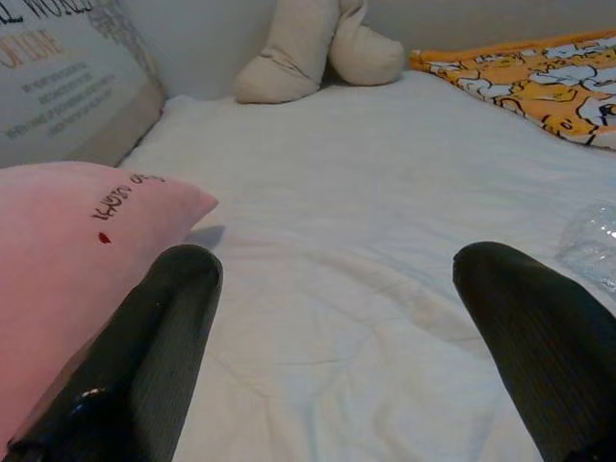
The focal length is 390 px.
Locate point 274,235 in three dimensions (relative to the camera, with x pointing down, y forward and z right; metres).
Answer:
(0.004, 0.491, -0.045)

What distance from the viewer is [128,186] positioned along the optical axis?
0.362 metres

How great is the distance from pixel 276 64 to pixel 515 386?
1.047 metres

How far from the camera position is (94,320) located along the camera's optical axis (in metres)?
0.266

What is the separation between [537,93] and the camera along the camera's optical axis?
81.0cm

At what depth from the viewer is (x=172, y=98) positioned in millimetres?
1195

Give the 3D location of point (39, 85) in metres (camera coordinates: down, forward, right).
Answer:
(-0.222, 0.592, -0.410)

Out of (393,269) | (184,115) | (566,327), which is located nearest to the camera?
(566,327)

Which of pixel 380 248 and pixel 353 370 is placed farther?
pixel 380 248

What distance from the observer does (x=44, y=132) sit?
0.565m

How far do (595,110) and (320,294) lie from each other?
2.102ft

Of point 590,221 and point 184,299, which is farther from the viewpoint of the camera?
point 590,221

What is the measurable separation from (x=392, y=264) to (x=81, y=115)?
1.903ft

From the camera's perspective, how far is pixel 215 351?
1.115ft

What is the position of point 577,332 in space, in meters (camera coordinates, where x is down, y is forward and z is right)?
(0.017, 0.065, 0.044)

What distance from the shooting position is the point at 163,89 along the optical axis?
1.152 metres

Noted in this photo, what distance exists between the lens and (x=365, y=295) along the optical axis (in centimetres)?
38.2

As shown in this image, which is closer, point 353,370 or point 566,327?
point 566,327

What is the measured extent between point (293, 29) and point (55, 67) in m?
0.570

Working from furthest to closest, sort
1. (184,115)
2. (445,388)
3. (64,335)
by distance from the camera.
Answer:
(184,115)
(445,388)
(64,335)

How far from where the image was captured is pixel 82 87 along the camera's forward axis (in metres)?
0.694

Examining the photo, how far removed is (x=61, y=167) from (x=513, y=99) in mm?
794

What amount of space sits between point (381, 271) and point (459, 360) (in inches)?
4.89
